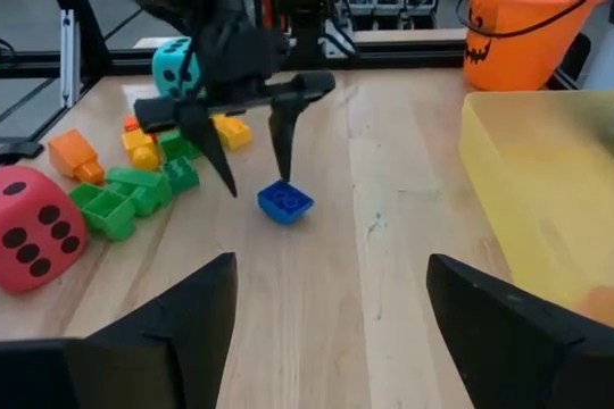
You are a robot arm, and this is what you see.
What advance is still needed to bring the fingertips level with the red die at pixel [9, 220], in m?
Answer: Approximately 0.154 metres
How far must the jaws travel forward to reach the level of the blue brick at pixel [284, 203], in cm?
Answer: Approximately 23.0 centimetres
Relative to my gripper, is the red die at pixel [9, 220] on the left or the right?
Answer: Left
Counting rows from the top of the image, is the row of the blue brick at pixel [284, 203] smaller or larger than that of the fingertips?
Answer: Smaller
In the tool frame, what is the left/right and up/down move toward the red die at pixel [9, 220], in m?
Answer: 0.229 metres to the left, 0.050 metres down
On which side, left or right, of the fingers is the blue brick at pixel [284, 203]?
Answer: Left
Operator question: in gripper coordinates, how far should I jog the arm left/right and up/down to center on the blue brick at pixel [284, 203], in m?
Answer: 0.026 metres to the left, 0.064 metres down
